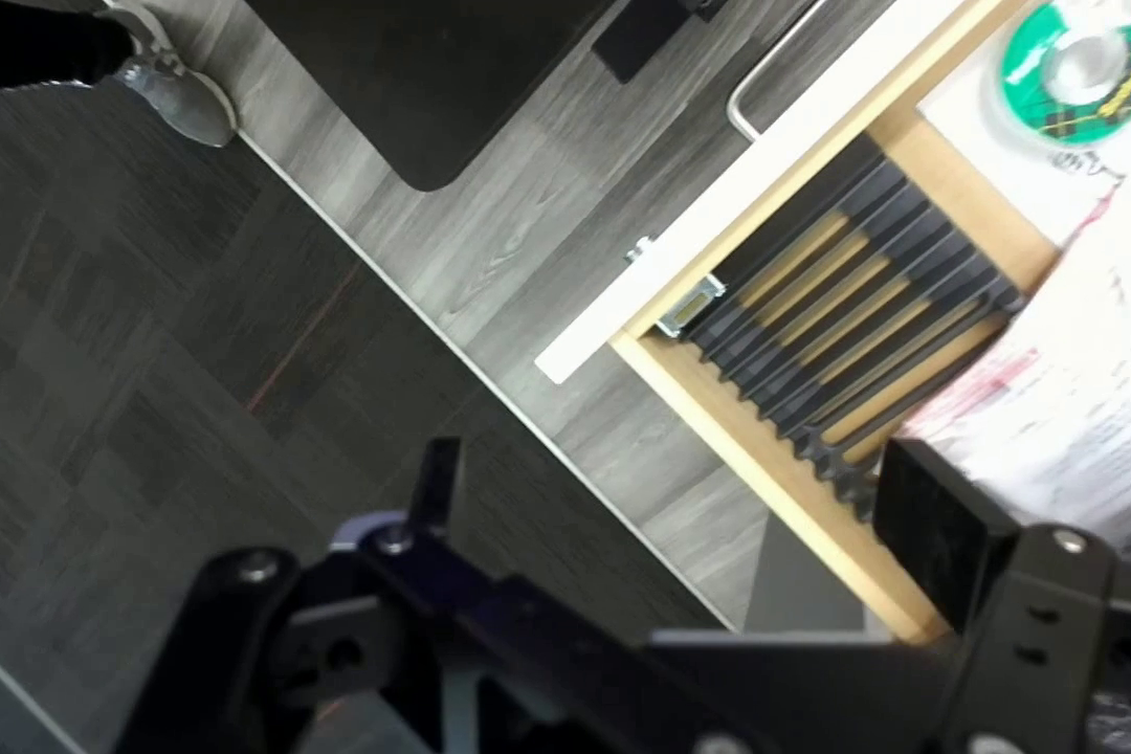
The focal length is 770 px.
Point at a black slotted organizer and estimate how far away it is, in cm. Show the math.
Pixel: (865, 307)
Edges: (766, 419), (958, 230)
Size in pixels = √((958 − 766)² + (419 − 230)²) = 269 px
True size ≈ 14.6 cm
Distance = focal length × true size / size in pixels = 770 × 14.6 / 269 = 41.8 cm
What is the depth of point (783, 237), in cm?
43.3
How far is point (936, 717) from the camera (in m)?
0.075
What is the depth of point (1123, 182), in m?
0.389
